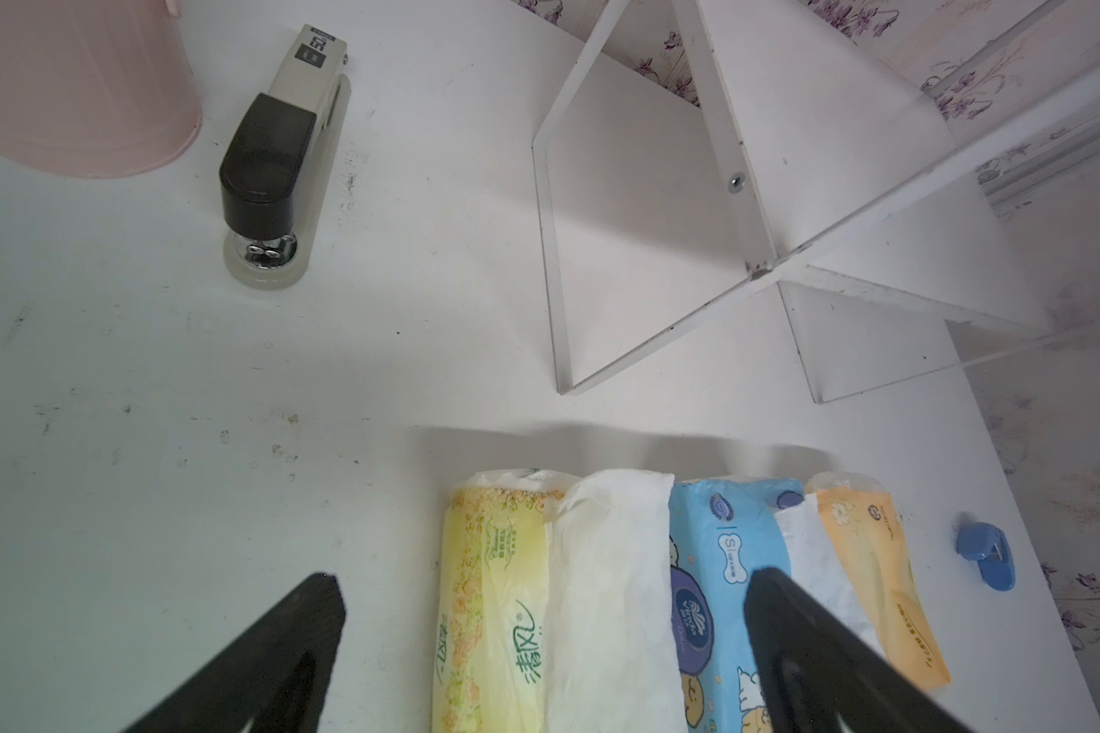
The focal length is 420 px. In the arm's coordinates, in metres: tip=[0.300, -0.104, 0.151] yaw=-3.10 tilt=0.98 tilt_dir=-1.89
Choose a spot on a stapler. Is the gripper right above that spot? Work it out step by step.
Stapler: at (275, 169)
Going straight down, the gripper lands at: (416, 572)
Gap right in the image ~ -0.092 m
Gap up in the image ~ 0.154 m
Image right, in the arm's axes = (cos(yaw), sin(yaw)) = (cos(-3.10), sin(-3.10)) = (-0.999, -0.042)
Image up, in the arm's axes = (-sin(yaw), cos(yaw)) = (0.042, -0.999)
Move = gap right * image right + gap up * image up = -0.092 * (-0.999, -0.042) + 0.154 * (0.042, -0.999) = (0.098, -0.150) m
New position = tip + move = (0.300, -0.104) + (0.098, -0.150) = (0.398, -0.254) m
Distance to move = sqrt(0.098**2 + (-0.150)**2) = 0.179 m
Lined up (within 0.02 m)? 0.179 >= 0.02, so no
